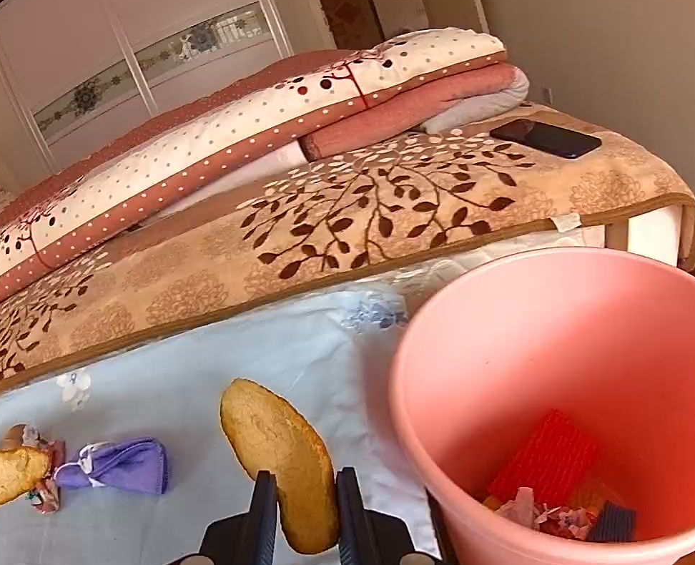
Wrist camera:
Question: Tell me how far it is between point 48,294 and point 202,400.
A: 23.6 cm
B: 11.3 cm
C: 49.4 cm
D: 103.5 cm
Answer: C

Question: How far away does point 198,228 sit from the point where this was shot?
A: 34.0 cm
B: 57.8 cm
C: 166.9 cm
D: 98.2 cm
Answer: B

Question: Judging by depth only, is point 72,131 nearer to the viewer than point 202,400?
A: No
B: Yes
Answer: A

Question: I need to know which of point 631,382 and point 105,33 is farther from the camera.
A: point 105,33
B: point 631,382
Answer: A

Question: Guess how far point 48,294 is from the lens.
A: 60.8 cm
B: 35.6 cm
Answer: A

Question: i need the depth for point 51,505
A: 6.4 cm
B: 12.4 cm
C: 23.8 cm
Answer: C

Question: Judging from the image, how far is point 105,33 from point 631,382?
A: 295.4 cm
B: 146.1 cm
Answer: A

